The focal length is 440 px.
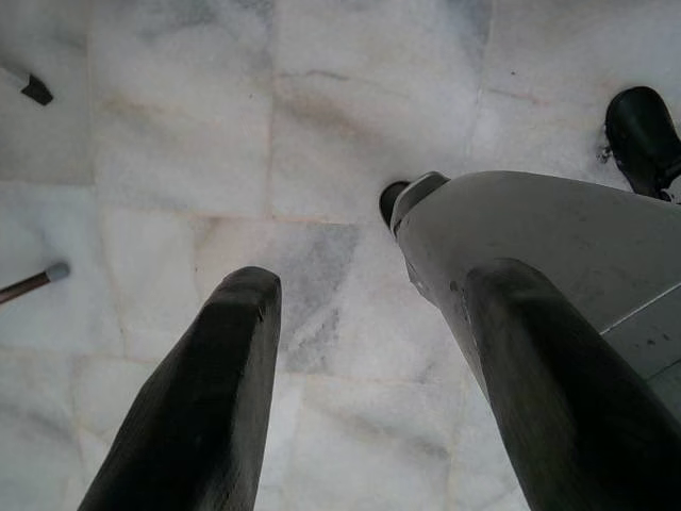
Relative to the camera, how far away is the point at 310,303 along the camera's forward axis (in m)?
0.676

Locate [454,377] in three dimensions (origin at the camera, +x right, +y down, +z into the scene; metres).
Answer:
(0.170, 0.193, 0.679)

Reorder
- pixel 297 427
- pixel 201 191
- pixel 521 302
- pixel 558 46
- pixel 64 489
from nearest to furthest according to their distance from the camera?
pixel 521 302 → pixel 558 46 → pixel 201 191 → pixel 297 427 → pixel 64 489

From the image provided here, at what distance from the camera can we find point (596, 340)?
0.221ft

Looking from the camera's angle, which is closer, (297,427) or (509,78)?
(509,78)

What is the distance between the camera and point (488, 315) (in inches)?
3.48

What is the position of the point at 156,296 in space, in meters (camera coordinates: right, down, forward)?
(-0.307, 0.068, 0.699)

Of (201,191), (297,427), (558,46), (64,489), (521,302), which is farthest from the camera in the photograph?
(64,489)

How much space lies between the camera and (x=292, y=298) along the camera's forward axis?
0.676m

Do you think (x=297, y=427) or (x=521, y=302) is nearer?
(x=521, y=302)

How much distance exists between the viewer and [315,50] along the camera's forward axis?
23.02 inches

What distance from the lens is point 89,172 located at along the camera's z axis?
2.158 feet

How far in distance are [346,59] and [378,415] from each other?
0.546 metres

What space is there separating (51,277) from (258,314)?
0.761m

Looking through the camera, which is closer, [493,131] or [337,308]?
[493,131]

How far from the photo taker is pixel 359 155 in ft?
2.011

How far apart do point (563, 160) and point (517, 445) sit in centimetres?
59.9

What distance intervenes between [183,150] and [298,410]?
0.452 metres

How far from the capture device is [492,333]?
8.7 cm

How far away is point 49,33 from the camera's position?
2.004ft

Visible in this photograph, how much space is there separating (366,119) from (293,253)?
22.3 cm

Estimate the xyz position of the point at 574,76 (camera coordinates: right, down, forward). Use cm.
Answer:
(29.7, -23.3, 56.3)

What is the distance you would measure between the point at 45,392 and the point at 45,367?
5.2cm
